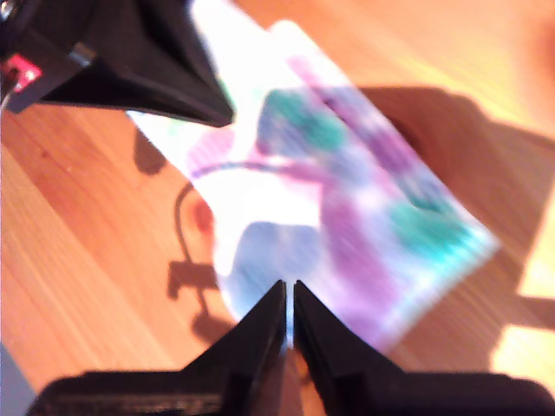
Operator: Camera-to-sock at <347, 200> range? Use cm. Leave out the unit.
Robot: 17.8
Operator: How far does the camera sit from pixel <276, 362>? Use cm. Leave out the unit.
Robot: 10.0
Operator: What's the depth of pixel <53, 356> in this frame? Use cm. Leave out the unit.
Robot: 23.0
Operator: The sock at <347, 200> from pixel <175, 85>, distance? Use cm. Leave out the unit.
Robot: 8.8
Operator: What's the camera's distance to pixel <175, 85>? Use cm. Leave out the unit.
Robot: 16.0
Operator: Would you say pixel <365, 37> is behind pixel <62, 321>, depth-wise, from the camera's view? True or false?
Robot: False.
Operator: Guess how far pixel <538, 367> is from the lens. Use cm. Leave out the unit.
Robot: 15.5
